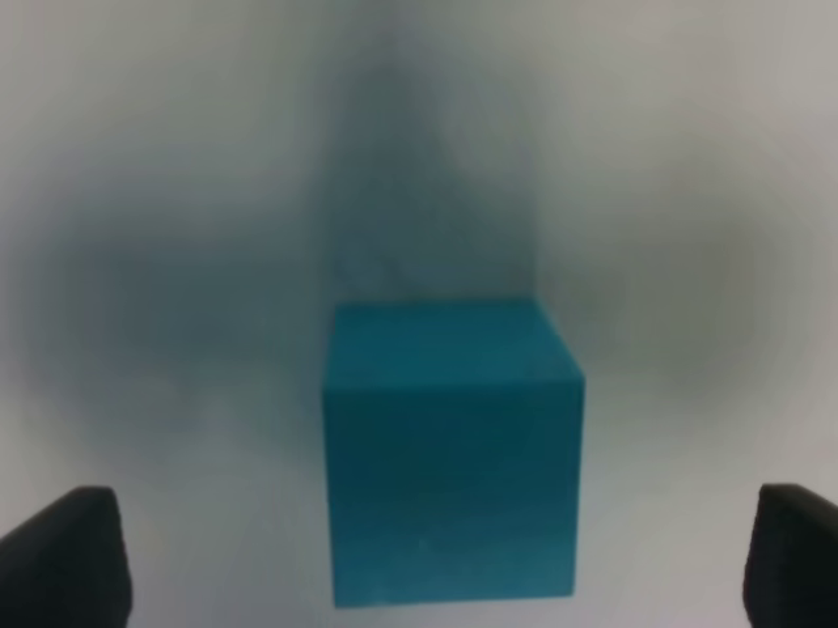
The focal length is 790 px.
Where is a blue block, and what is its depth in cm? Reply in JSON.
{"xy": [455, 399], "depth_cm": 12.1}
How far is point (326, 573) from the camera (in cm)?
17.8
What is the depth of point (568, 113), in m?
0.15
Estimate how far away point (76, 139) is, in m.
0.14
